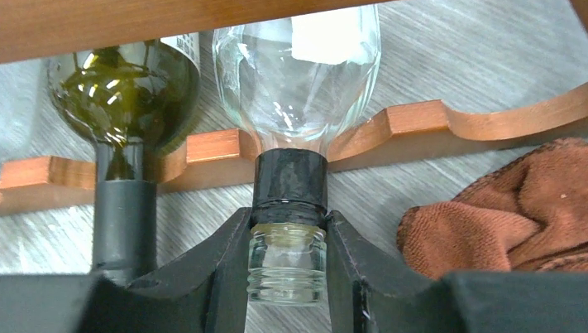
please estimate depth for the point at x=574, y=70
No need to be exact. ~21cm
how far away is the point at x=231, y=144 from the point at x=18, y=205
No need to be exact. ~13cm
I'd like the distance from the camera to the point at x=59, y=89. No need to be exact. ~16cm
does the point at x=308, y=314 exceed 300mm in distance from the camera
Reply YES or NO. NO
